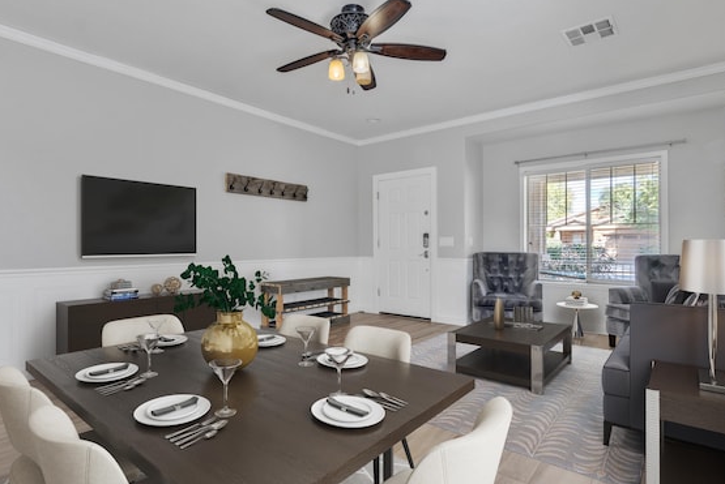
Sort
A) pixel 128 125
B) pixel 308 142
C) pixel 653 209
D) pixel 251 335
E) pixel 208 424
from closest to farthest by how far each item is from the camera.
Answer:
pixel 208 424 → pixel 251 335 → pixel 128 125 → pixel 653 209 → pixel 308 142

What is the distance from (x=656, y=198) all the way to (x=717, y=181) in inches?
22.0

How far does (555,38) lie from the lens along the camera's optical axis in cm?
334

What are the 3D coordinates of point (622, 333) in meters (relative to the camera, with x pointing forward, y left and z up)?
(4.05, -2.59, -0.91)

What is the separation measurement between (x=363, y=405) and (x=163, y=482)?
0.52 metres

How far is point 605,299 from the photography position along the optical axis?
489 centimetres

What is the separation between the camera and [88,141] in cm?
366

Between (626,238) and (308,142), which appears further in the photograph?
(308,142)

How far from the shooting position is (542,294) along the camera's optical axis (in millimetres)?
5146

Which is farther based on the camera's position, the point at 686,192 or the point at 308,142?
the point at 308,142

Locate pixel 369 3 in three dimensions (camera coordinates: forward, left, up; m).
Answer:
(2.86, -0.05, 1.67)

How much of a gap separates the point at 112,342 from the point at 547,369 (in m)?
3.02

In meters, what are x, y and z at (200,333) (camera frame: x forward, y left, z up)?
(2.22, 0.87, -0.49)

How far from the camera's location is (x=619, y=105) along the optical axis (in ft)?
14.2

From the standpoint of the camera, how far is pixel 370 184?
6.41 meters

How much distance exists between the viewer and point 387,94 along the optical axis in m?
4.59

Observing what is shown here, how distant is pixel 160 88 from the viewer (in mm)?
4145

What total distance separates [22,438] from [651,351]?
2.66m

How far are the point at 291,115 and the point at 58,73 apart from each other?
2.47m

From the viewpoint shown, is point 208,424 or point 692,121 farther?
point 692,121

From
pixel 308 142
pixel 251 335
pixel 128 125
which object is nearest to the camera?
pixel 251 335

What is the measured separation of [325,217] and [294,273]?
100cm

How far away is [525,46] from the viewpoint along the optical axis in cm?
347
